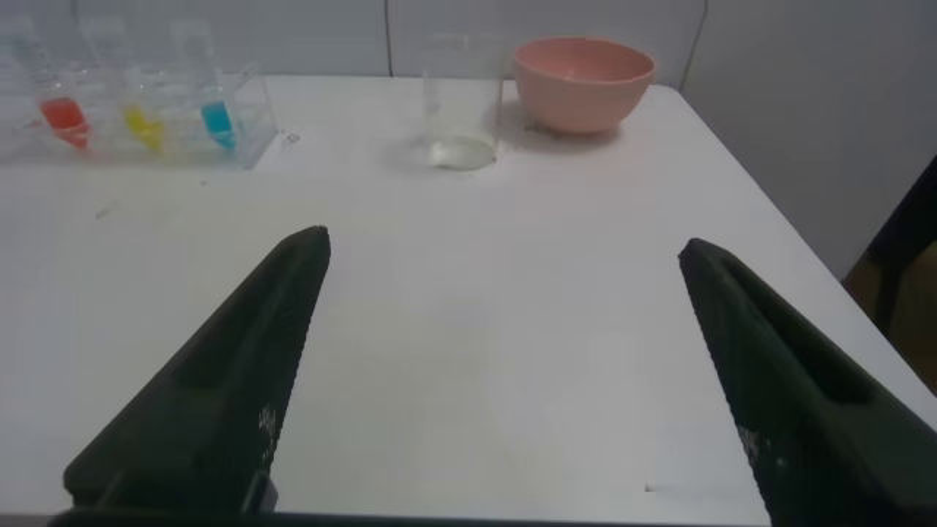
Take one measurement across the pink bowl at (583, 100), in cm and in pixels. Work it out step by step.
Real size ≈ 12.7 cm
Opposite edges: (517, 84), (647, 84)
Size in the image = 647 − 517 = 130 px
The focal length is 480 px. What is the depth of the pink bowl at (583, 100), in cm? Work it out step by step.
Depth = focal length × real size / size in the image = 480 × 12.7 / 130 = 46.9 cm
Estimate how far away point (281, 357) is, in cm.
9.3
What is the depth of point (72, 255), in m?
0.355
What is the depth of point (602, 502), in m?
0.226
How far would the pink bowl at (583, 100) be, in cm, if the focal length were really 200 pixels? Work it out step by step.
Depth = focal length × real size / size in the image = 200 × 12.7 / 130 = 19.5 cm
